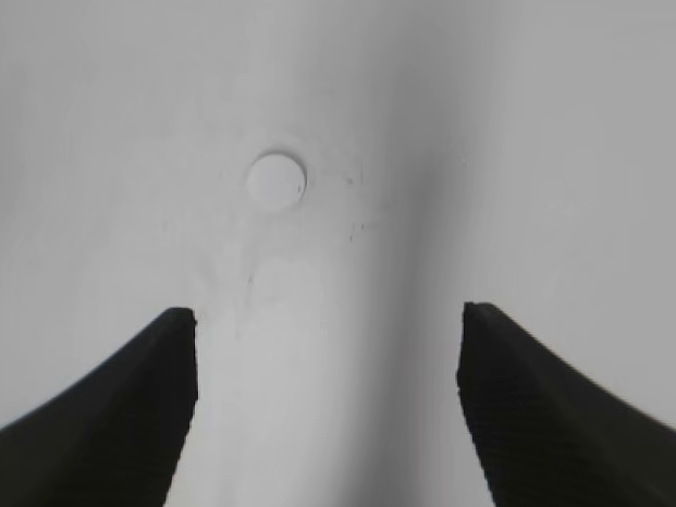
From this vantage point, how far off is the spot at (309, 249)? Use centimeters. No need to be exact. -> 37 centimetres
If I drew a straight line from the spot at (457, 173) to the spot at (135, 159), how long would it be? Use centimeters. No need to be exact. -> 22 centimetres
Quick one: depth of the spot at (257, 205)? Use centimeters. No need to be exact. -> 36 centimetres
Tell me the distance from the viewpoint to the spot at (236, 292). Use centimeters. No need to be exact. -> 37 centimetres
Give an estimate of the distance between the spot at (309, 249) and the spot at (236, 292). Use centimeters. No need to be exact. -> 6 centimetres
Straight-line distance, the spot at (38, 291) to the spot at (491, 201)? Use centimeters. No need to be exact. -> 31 centimetres
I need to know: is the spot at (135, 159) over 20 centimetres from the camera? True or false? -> true
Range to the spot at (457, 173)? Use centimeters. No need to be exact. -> 36 centimetres
